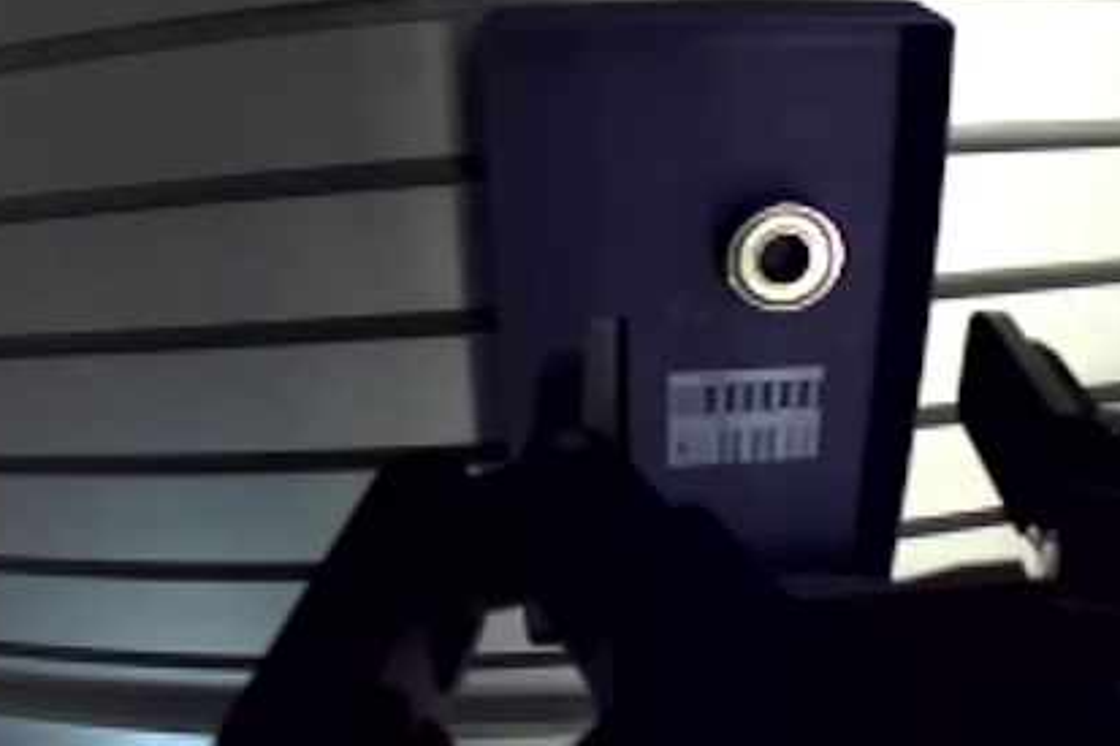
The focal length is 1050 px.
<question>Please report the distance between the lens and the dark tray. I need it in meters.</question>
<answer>0.30 m</answer>
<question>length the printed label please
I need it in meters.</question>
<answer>0.05 m</answer>
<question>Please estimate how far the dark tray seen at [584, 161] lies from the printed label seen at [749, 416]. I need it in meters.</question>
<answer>0.10 m</answer>
